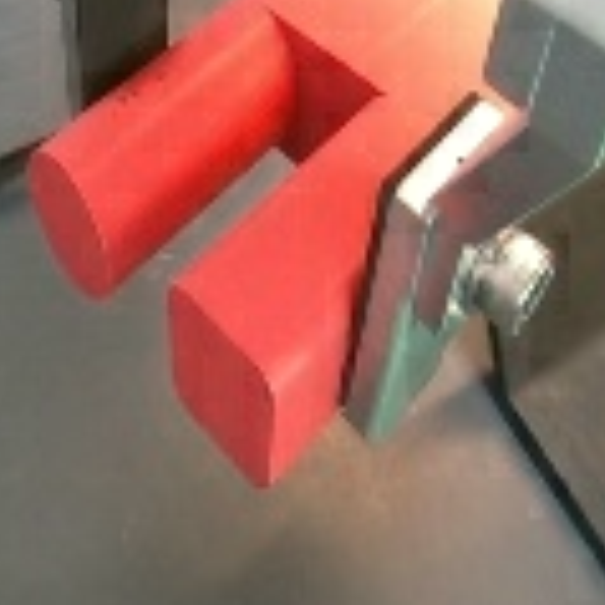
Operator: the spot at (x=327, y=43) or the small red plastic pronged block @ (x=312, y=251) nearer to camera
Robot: the small red plastic pronged block @ (x=312, y=251)
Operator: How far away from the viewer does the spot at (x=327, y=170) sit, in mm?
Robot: approximately 148 mm
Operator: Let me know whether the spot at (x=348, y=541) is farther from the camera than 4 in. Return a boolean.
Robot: true
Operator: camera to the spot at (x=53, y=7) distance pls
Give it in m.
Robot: approximately 0.290 m
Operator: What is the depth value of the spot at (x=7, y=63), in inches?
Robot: approximately 11.1 in
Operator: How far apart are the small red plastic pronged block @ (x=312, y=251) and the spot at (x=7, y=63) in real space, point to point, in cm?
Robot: approximately 19.1 cm
